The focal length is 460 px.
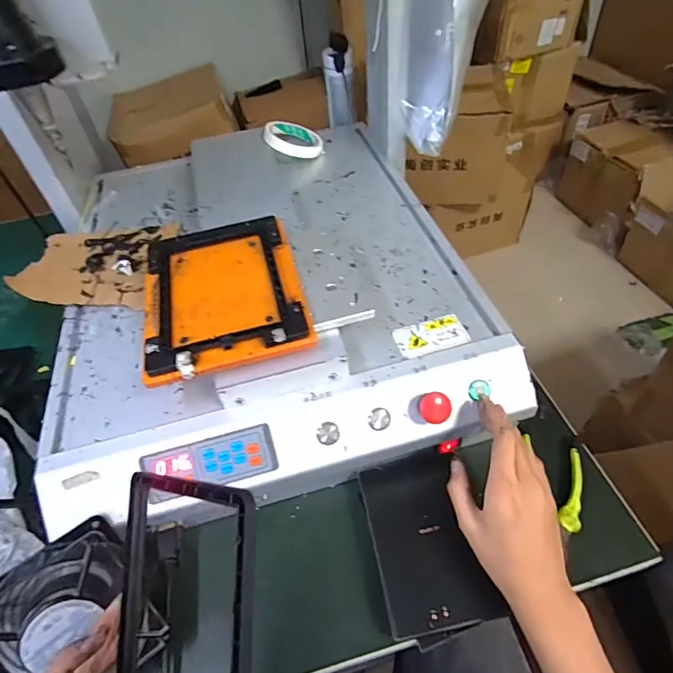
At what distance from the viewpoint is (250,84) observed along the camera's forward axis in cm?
199.1

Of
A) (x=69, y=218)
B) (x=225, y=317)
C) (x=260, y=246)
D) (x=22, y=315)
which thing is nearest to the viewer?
(x=225, y=317)

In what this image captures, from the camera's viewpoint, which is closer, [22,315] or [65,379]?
[65,379]

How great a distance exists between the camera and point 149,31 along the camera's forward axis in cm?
167.3

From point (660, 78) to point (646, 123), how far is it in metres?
0.235

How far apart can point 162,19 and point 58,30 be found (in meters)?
1.563

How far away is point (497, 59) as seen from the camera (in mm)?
1642

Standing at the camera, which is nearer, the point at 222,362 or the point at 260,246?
the point at 222,362

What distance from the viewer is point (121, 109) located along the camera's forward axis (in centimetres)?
183.3

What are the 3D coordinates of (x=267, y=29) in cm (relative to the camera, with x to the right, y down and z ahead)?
(-27.6, -123.6, 184.4)

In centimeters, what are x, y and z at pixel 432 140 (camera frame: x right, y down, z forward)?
(13.3, -27.1, 63.2)

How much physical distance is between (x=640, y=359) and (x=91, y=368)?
1573mm

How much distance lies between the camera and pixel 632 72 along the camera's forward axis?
1.981m

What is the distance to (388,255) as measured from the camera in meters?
0.549

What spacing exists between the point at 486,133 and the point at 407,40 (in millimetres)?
921

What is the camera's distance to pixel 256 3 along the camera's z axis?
1.762m

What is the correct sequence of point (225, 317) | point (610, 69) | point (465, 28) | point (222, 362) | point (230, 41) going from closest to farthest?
point (222, 362)
point (225, 317)
point (465, 28)
point (230, 41)
point (610, 69)

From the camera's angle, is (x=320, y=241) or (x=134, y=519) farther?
(x=320, y=241)

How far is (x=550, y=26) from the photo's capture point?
1.612 metres

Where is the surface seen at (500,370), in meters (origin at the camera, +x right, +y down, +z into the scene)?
(0.157, 0.033, 0.440)

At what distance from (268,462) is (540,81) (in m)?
1.950

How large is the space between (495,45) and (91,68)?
157.9 cm

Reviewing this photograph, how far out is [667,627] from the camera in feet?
2.354
